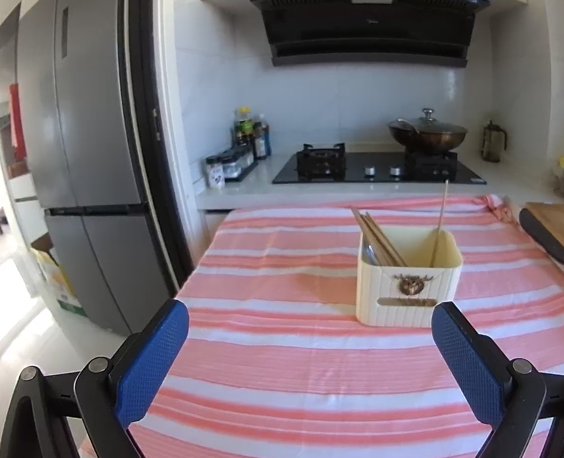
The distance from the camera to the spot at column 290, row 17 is 0.941 m.
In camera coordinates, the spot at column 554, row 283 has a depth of 0.405 m.
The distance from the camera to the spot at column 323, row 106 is 1.274 m.
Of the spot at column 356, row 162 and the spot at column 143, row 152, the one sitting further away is the spot at column 356, row 162.
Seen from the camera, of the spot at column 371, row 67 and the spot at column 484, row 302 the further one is the spot at column 371, row 67.
